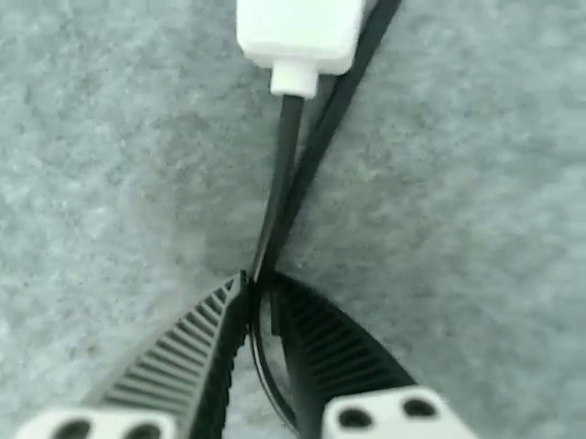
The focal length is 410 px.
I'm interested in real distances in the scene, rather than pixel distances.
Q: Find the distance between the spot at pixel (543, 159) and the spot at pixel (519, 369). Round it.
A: about 5 cm
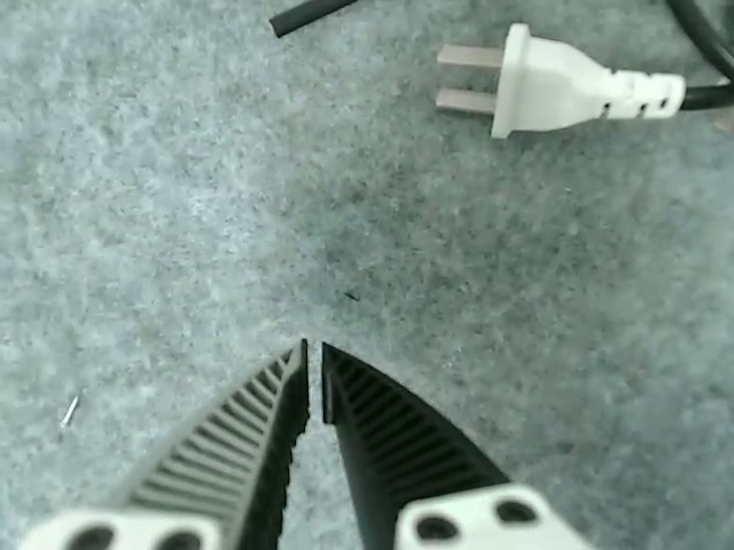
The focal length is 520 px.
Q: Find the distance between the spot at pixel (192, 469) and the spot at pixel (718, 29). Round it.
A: about 16 cm
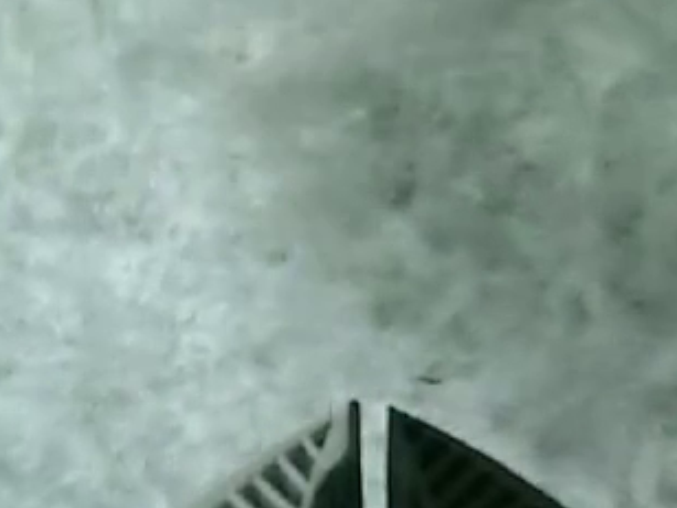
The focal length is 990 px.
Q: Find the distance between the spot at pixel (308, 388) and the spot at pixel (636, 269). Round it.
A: about 5 cm
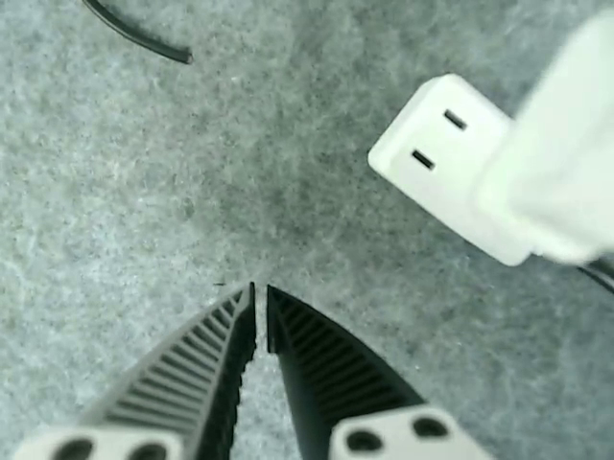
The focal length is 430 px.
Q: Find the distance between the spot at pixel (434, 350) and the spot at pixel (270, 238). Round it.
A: about 6 cm
